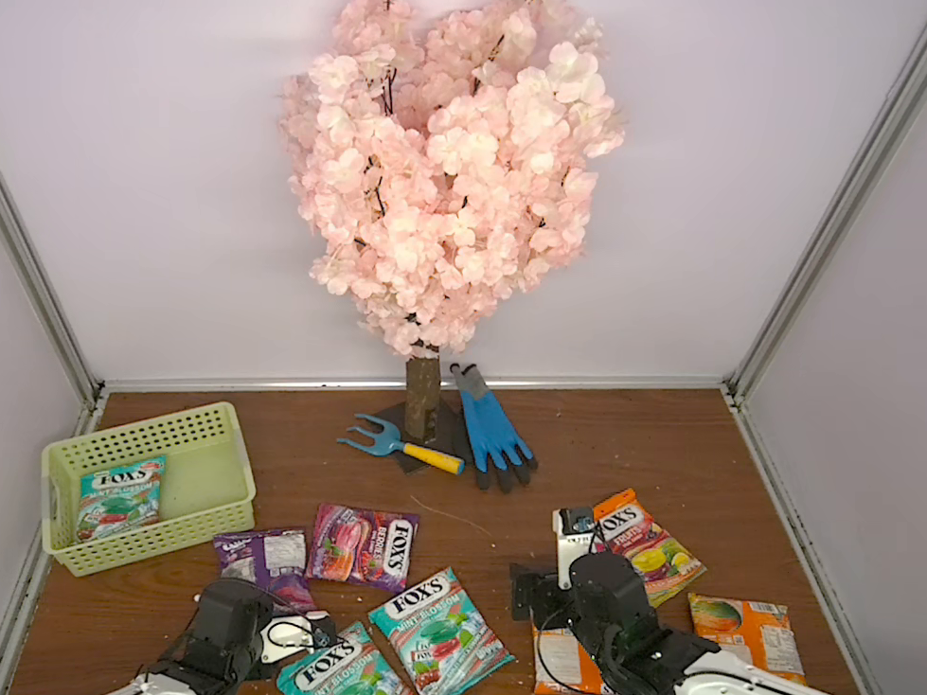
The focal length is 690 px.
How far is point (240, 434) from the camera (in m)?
1.062
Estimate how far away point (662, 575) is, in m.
0.971
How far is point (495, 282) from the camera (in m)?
0.735
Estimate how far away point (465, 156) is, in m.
0.668
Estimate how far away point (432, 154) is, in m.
0.670
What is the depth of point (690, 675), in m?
0.602
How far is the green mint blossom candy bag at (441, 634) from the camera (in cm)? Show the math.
True size ≈ 14.5 cm
Opposite edges: (414, 586), (468, 682)
Size in pixels = √((468 − 414)² + (682 − 586)²) = 110 px
Distance = focal length × true size ÷ size in pixels = 690 × 14.5 ÷ 110 = 91.0 cm
